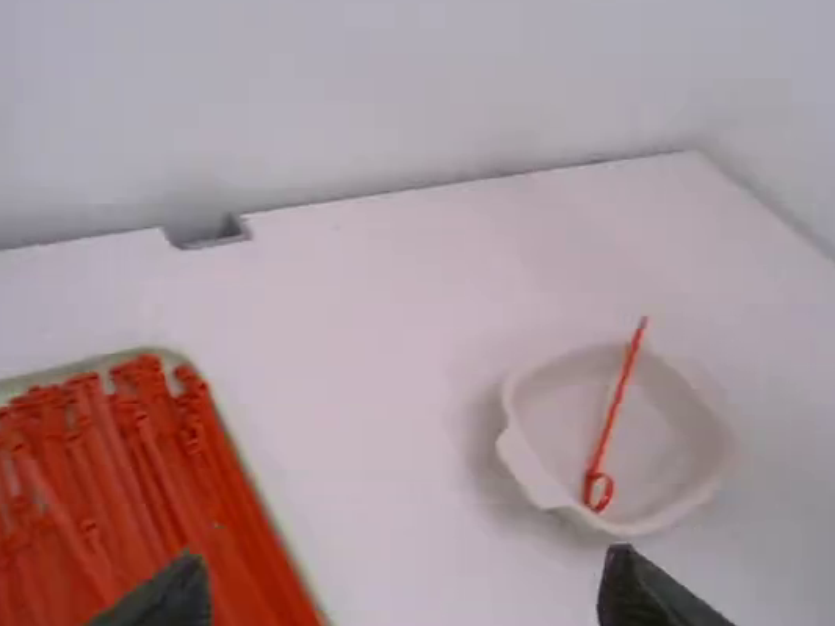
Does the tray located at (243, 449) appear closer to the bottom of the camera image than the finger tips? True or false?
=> False.
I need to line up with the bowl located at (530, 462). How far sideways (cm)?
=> Just about 8.1 cm to the right.
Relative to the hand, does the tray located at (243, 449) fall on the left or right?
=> That's left.
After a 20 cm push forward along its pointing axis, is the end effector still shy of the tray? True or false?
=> True.
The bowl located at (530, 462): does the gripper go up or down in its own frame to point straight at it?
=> Shift down.
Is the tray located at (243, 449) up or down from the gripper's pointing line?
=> Shift down.
